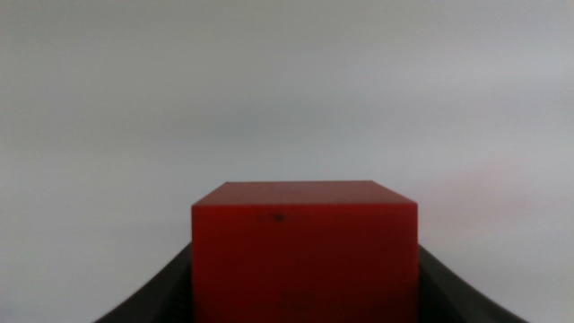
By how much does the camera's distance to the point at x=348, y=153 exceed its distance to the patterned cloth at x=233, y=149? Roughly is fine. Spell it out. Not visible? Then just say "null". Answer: null
How much deeper does the point at x=19, y=259 sit in the image than the red cube at x=305, y=249? Roughly is fine. Spell it out. Not visible? Then just say "null". Answer: eight inches
